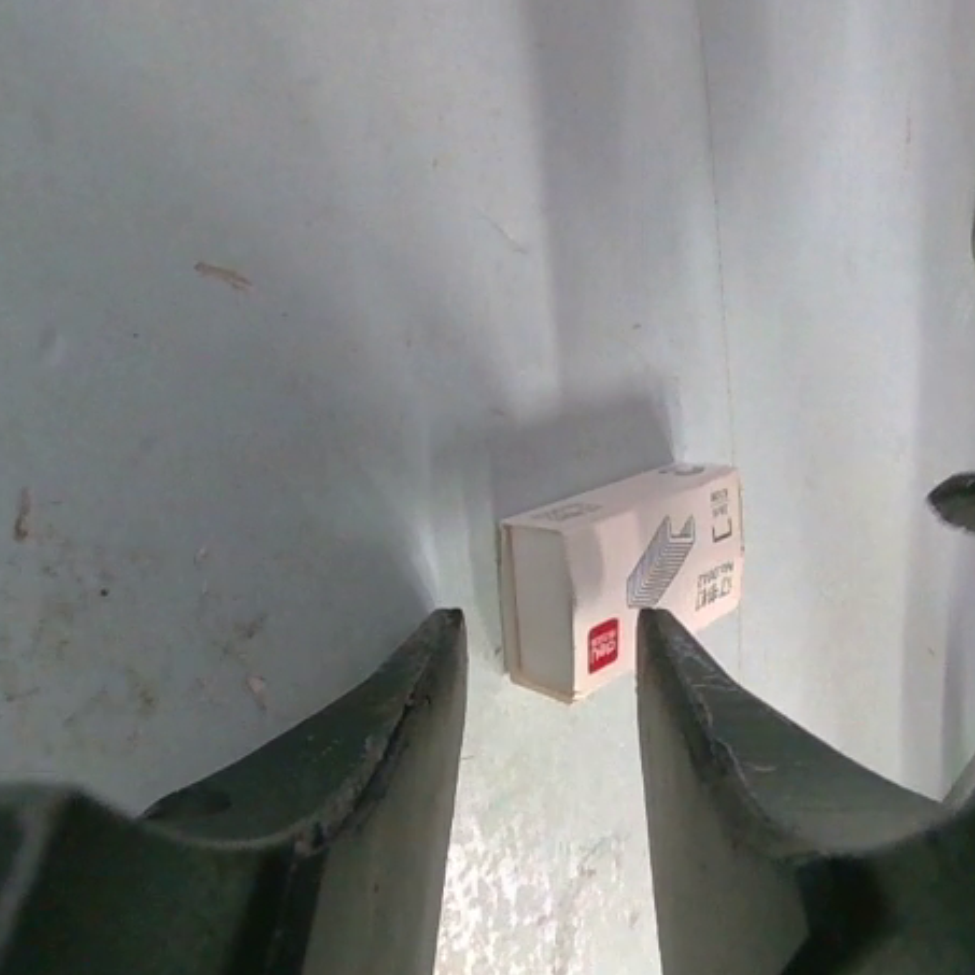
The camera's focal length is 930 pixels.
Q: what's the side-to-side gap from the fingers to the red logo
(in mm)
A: 10 mm right.
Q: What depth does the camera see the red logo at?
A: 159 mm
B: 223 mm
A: A: 159 mm
